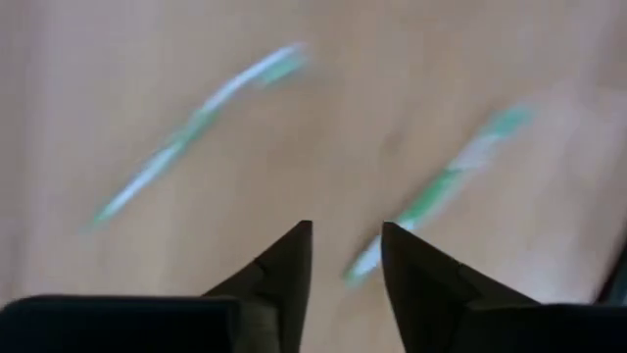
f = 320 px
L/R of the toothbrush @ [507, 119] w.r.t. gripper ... right
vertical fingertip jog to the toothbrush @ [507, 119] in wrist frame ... up 0.7 in
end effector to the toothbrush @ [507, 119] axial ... 5.6 in
